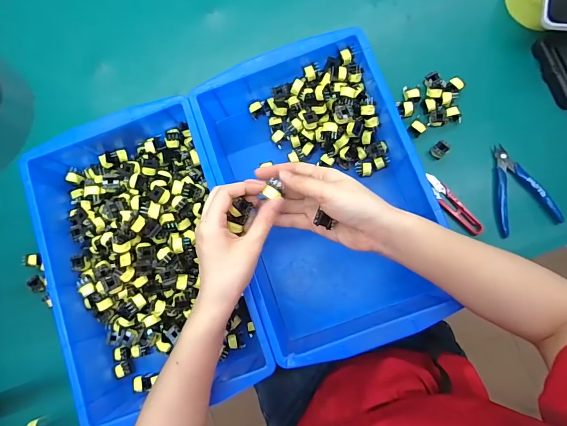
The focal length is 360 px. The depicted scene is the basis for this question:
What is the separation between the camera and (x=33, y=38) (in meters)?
0.564

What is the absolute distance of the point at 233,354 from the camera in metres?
0.466

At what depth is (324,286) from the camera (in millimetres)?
481

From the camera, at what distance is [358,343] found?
15.55 inches

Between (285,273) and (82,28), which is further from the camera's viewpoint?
(82,28)

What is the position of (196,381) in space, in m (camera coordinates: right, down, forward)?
(-0.086, 0.165, 0.351)

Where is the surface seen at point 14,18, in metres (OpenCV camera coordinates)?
(-0.426, -0.307, 0.566)

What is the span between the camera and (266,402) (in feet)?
2.002

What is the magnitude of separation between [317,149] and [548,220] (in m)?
0.314

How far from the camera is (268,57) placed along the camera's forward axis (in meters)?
0.454

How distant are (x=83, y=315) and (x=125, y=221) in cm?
15.1

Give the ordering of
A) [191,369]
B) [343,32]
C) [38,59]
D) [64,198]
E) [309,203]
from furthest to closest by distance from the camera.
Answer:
1. [38,59]
2. [64,198]
3. [343,32]
4. [309,203]
5. [191,369]

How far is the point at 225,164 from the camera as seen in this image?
0.513 metres

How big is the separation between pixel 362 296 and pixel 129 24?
0.575 metres

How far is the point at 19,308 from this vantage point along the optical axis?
0.562 m

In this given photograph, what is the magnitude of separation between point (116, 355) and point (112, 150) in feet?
0.898

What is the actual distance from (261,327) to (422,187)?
241 mm

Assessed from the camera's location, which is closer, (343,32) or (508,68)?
(343,32)

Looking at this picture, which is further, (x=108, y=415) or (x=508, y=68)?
(x=508, y=68)

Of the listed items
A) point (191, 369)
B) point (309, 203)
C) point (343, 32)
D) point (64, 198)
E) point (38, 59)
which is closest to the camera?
point (191, 369)

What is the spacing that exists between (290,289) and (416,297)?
0.541 feet

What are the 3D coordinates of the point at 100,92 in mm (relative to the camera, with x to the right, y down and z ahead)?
(-281, -186, 550)

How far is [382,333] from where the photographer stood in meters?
0.394
